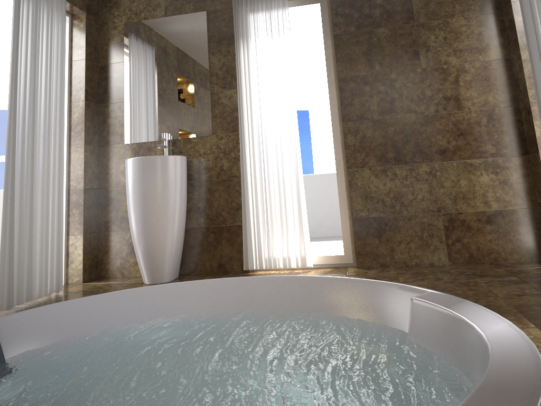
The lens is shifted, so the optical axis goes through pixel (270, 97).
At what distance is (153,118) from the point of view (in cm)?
383

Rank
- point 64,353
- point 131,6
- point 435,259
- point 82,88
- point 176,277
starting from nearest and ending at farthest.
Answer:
point 64,353 < point 435,259 < point 176,277 < point 82,88 < point 131,6

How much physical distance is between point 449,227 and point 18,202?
9.47 ft

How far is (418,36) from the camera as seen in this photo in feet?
11.5

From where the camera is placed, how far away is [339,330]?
169cm

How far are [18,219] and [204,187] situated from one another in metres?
1.31

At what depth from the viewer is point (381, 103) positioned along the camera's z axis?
3.48 meters

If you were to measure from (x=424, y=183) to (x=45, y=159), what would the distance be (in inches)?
106

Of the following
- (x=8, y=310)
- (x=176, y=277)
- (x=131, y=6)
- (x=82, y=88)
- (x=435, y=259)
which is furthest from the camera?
(x=131, y=6)

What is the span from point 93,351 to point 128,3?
3111mm

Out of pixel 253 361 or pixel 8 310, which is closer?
pixel 253 361

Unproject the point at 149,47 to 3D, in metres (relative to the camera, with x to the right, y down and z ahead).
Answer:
(-1.05, -0.44, 3.96)

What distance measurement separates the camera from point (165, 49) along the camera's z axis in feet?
12.9

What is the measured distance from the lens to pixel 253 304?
6.69ft

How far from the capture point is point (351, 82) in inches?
140

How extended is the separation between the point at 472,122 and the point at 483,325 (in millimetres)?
2341

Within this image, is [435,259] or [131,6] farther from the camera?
[131,6]

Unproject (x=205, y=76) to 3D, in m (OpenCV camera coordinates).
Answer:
(-0.54, -0.18, 3.81)

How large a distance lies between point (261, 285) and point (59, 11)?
2634 mm

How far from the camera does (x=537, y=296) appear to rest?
2228 millimetres

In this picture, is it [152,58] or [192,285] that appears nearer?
[192,285]

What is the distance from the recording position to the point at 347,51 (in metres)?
3.61

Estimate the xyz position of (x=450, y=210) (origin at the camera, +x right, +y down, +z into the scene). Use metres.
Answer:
(1.28, 0.80, 3.25)
